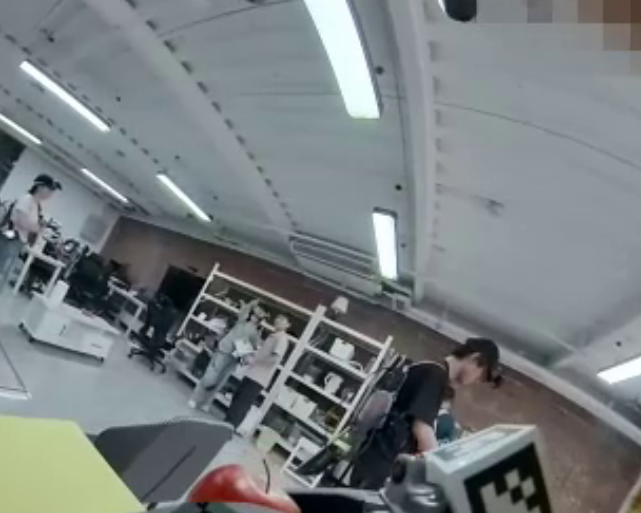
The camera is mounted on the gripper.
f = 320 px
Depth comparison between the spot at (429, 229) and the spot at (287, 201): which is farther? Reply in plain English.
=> The spot at (287, 201), it's more distant.
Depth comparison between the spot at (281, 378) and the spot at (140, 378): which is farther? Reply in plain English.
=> The spot at (281, 378), it's more distant.
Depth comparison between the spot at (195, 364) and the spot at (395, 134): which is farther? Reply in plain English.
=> The spot at (195, 364), it's more distant.
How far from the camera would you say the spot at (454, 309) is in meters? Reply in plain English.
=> Maybe 4.50 meters.
